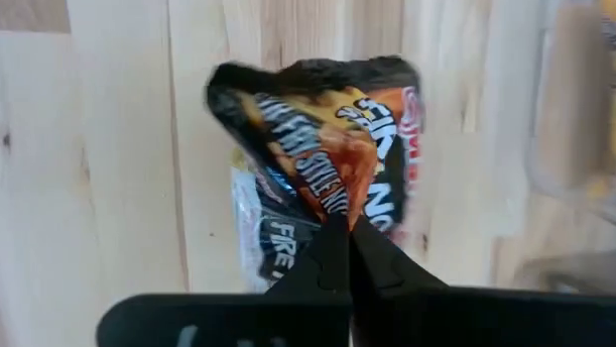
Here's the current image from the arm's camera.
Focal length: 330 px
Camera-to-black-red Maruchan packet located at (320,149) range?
That's 10.0 cm.
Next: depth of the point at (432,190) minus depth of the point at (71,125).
That's about 4.4 cm.
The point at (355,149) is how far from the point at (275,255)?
Somewhere around 4.9 cm.
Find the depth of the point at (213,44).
Roughly 16.2 cm from the viewpoint.
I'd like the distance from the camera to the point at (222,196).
Estimated at 17.8 cm.
